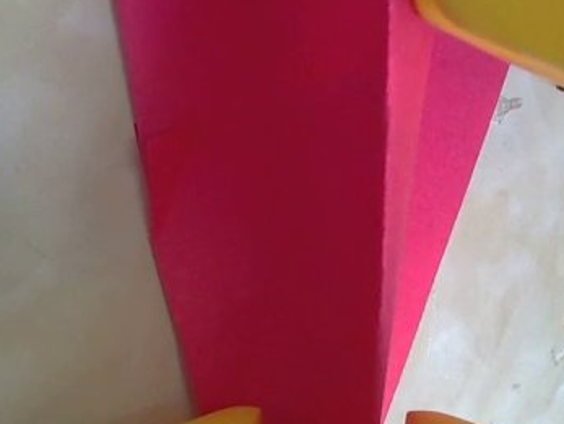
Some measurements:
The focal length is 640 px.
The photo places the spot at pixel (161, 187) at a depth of 8.5 centimeters.
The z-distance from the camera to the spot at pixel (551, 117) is 15.5 centimeters.
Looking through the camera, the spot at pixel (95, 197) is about 8.2 centimeters away.
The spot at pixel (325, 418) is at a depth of 9.1 centimeters.
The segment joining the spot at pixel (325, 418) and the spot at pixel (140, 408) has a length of 2.6 centimeters.
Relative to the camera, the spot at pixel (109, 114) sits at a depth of 8.2 centimeters.
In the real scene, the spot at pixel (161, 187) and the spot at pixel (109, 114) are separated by 1.1 centimeters, point to point.
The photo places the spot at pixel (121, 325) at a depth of 8.7 centimeters.
